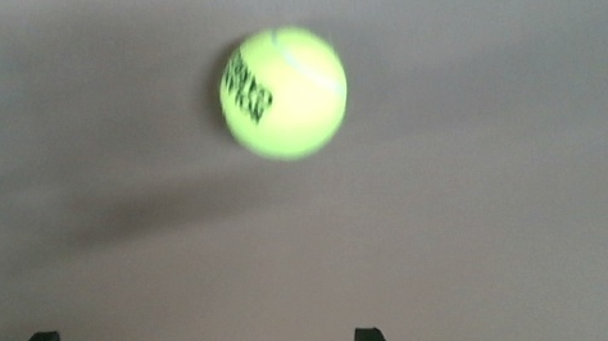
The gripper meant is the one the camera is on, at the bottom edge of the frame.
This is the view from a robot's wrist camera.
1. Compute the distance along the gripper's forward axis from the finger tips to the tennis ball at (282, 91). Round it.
9 cm forward.
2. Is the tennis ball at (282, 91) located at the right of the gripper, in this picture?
yes
